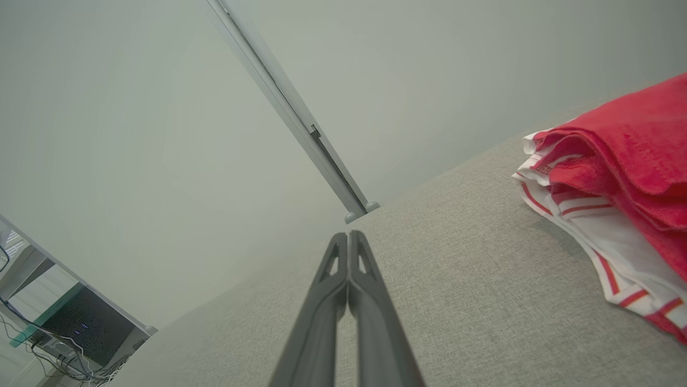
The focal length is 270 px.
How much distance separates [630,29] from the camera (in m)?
0.54

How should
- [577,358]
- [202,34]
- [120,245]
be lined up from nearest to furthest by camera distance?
[577,358]
[202,34]
[120,245]

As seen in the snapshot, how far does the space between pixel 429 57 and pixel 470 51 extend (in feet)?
0.30

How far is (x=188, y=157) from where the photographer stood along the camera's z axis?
0.72 meters

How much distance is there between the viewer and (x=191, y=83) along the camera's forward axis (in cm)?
63.1

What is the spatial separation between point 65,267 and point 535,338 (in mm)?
1335

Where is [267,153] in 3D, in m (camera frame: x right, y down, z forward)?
(-0.204, -0.165, 0.711)

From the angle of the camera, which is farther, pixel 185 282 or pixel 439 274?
pixel 185 282

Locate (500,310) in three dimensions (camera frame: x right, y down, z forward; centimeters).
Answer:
(10.5, 6.3, 17.5)

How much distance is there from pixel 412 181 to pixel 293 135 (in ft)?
1.12

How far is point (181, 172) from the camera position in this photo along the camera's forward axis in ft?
2.42

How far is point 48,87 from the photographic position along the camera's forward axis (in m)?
0.63

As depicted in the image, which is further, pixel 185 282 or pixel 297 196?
pixel 185 282

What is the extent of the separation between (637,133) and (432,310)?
0.543ft

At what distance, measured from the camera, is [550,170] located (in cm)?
17.7

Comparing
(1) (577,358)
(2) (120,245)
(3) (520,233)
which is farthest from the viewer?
(2) (120,245)

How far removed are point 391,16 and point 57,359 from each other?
2.29 metres

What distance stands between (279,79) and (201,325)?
550 mm

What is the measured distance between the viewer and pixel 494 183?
29.0 cm

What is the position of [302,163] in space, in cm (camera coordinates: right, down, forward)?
(-11.1, -14.2, 72.1)

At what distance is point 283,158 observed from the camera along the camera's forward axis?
71.6 centimetres

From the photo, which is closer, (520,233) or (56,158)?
(520,233)

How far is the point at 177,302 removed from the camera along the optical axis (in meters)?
0.98
